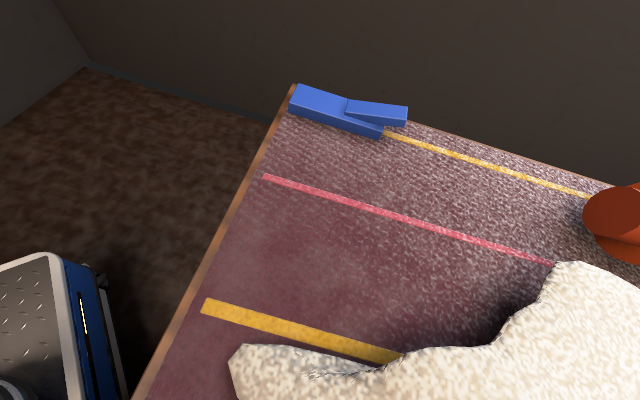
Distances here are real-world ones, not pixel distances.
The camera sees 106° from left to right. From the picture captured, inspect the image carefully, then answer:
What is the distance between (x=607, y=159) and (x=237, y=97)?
1.717 m

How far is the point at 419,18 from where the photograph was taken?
2.616 feet

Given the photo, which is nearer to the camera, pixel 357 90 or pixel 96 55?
pixel 357 90

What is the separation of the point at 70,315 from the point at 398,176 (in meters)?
0.760

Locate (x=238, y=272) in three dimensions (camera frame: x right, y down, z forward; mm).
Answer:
(-74, 66, 220)

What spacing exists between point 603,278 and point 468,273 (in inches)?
4.32

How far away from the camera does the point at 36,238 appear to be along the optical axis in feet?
2.749

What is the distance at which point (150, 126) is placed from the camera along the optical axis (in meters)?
1.147

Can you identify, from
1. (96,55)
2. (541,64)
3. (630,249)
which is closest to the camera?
(630,249)

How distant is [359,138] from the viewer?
1.088 feet

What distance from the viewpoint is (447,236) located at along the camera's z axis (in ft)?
0.915

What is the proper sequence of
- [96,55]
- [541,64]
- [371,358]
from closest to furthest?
[371,358], [541,64], [96,55]

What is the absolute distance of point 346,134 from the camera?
33.1 centimetres

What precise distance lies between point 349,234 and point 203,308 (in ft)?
0.492

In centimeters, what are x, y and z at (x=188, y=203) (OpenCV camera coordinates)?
(-53.9, 1.4, 99.5)

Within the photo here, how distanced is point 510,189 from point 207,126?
49.15 inches

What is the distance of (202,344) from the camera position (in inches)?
7.48

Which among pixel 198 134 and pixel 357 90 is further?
pixel 198 134

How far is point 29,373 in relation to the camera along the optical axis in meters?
0.484

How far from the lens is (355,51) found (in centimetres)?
92.9

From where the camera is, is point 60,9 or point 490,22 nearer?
point 490,22

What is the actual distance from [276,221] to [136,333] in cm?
83.2

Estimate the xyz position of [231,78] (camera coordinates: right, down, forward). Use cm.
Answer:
(-42.4, -58.2, 116.3)
